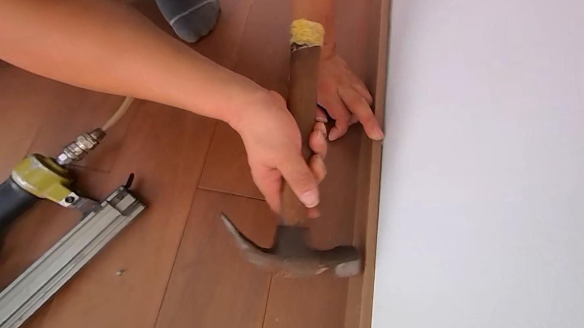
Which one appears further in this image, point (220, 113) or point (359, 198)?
point (359, 198)

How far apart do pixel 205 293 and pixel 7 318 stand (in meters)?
0.199

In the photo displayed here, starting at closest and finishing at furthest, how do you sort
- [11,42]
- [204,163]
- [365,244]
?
1. [11,42]
2. [365,244]
3. [204,163]

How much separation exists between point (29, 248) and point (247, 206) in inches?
10.87

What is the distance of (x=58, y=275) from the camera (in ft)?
0.965

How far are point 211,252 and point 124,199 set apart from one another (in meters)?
0.125

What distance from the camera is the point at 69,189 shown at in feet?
1.070

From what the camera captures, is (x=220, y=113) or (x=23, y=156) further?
(x=23, y=156)

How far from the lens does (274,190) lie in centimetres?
27.8

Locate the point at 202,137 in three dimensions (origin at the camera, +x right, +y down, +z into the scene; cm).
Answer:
(-13.2, -3.9, 39.0)

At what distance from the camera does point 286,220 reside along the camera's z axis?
27.4 centimetres

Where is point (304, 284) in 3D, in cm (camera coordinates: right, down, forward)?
(1.5, 15.0, 32.6)

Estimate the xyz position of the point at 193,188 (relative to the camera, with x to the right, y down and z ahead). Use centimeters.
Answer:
(-13.5, 3.4, 36.2)

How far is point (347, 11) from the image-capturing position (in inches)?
19.57

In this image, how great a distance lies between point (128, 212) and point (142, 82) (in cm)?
17.1

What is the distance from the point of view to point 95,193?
1.165 ft

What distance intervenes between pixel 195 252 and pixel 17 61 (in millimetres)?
255

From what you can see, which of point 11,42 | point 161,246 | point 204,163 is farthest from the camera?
point 204,163

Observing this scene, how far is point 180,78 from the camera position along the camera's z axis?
0.780ft

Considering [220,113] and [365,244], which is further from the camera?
[365,244]

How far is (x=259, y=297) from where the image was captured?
0.319m

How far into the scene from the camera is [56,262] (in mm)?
295

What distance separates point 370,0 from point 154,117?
433mm
